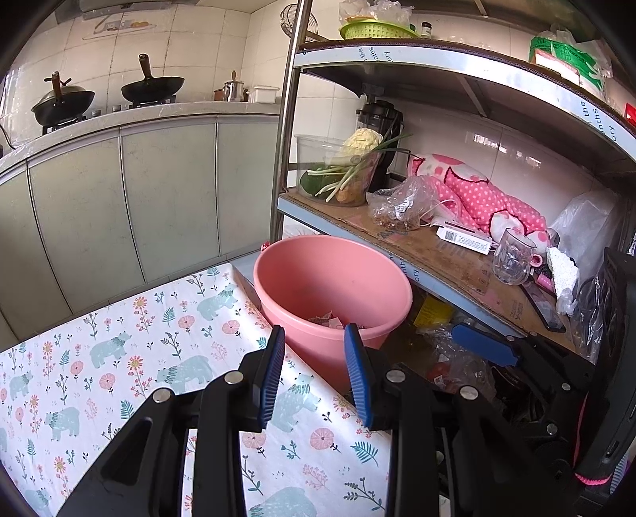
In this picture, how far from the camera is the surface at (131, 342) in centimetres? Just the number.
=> 22.6
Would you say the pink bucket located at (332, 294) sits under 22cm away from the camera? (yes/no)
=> No
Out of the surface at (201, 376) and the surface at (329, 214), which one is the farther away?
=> surface at (329, 214)
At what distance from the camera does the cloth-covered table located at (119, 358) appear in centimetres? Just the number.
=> 20.3
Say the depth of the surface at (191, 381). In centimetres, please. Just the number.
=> 21.1
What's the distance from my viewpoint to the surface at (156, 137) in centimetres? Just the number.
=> 64.3
